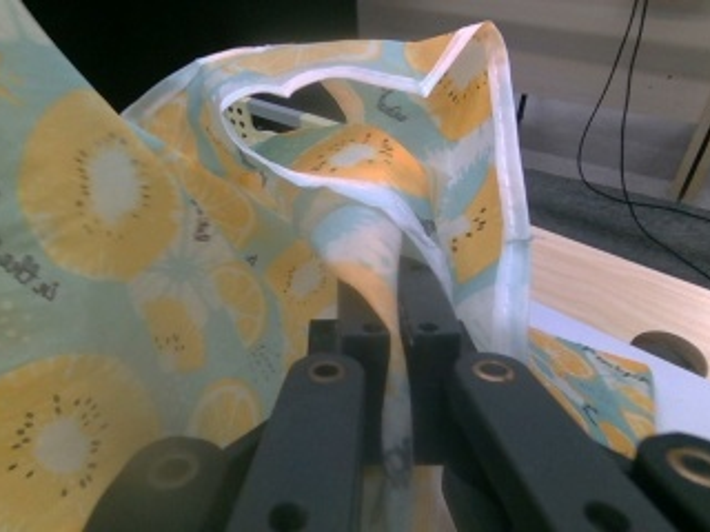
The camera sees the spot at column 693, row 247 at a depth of 126.1 centimeters.
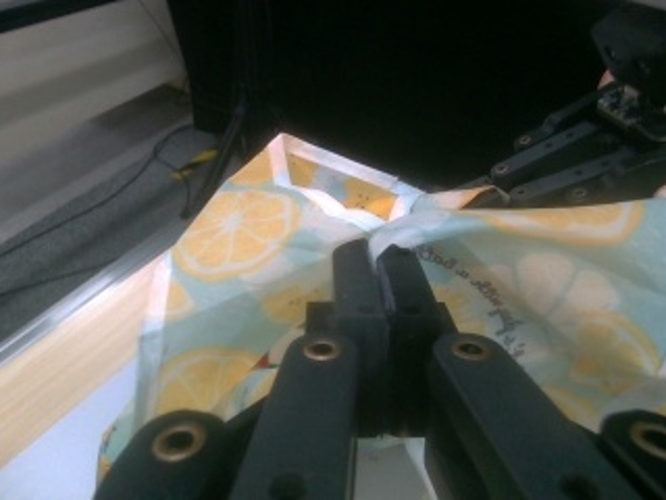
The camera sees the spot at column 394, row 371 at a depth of 8.3 centimeters.
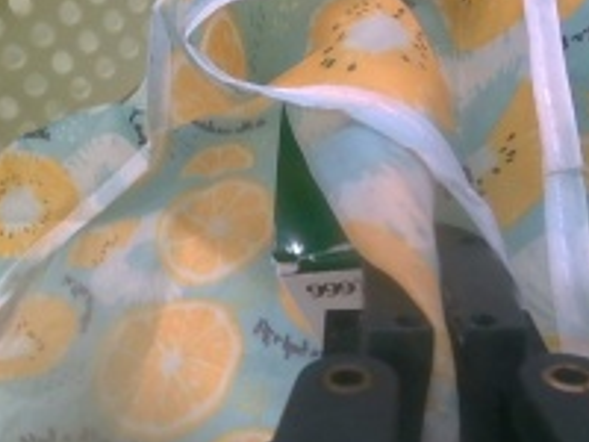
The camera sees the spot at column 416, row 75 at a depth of 14.0 centimeters.
